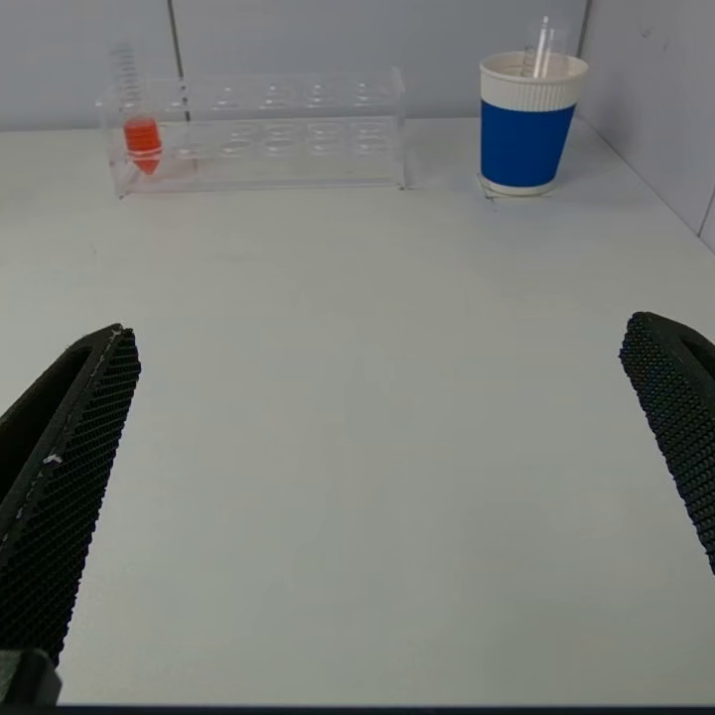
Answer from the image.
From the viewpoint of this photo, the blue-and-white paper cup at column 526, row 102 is 45.3 centimetres away.
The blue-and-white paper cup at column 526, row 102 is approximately 6.4 centimetres in width.
